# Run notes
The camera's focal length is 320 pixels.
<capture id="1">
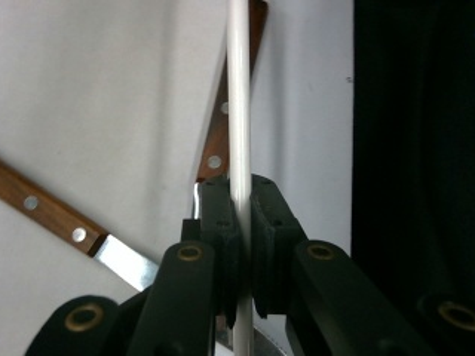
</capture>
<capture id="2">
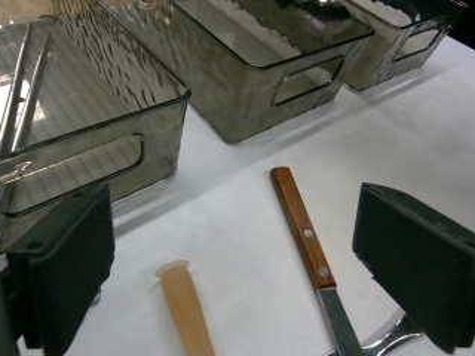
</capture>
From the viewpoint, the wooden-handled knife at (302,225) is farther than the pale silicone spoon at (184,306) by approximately 5.4 centimeters.
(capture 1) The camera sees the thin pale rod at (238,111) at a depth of 9.4 centimeters.
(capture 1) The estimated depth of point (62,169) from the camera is 15.2 centimeters.
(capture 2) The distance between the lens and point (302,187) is 26.7 centimeters.
